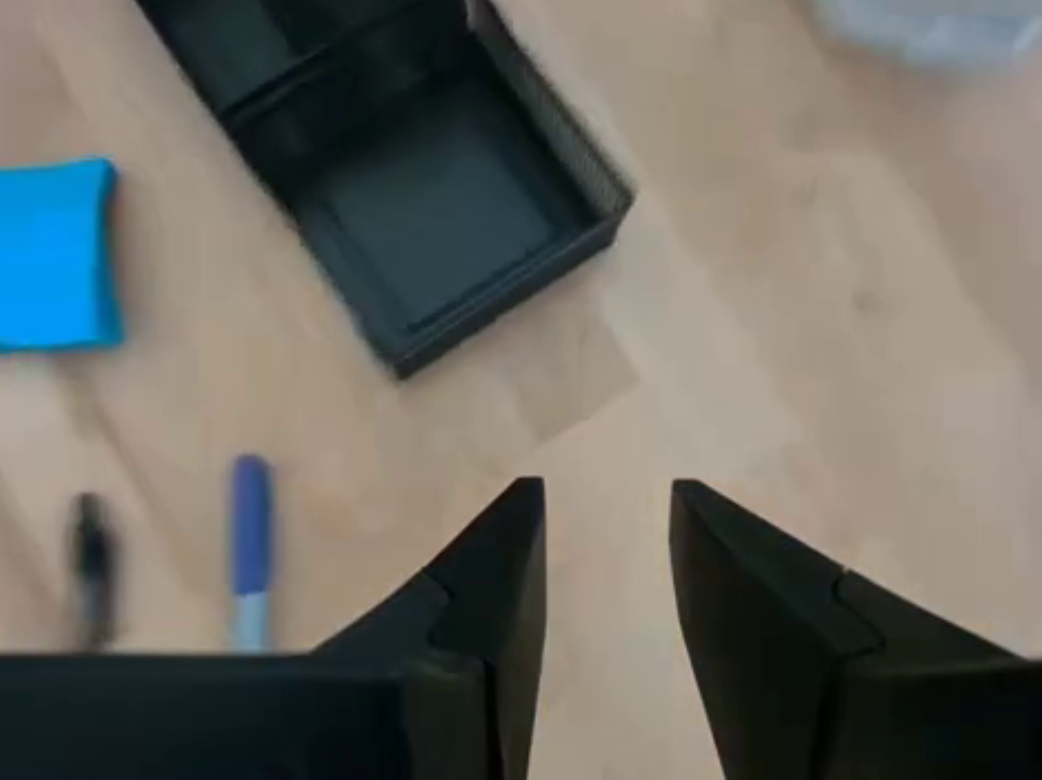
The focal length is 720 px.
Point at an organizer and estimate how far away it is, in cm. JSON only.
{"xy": [409, 192], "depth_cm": 28.8}
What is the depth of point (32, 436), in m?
0.28
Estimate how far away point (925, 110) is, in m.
0.30
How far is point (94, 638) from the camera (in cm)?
26.8
